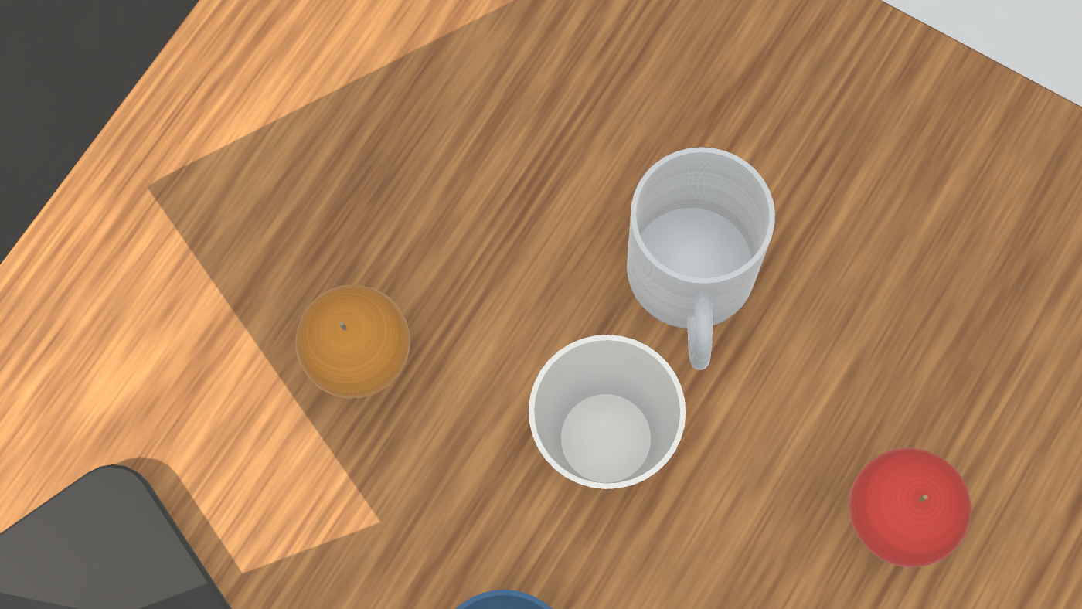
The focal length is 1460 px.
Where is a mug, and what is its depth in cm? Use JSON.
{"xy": [698, 237], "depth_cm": 89.7}
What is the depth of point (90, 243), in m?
0.914
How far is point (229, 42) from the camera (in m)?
0.948
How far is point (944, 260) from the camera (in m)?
0.892
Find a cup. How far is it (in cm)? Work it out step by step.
Pixel: (607, 411)
Endpoints: (529, 411), (685, 411)
Span in the image = 685 - 529 = 156 px
True span ~ 8.4 cm
Depth = focal length * true span / span in the image = 1460 * 8.4 / 156 = 78.6 cm
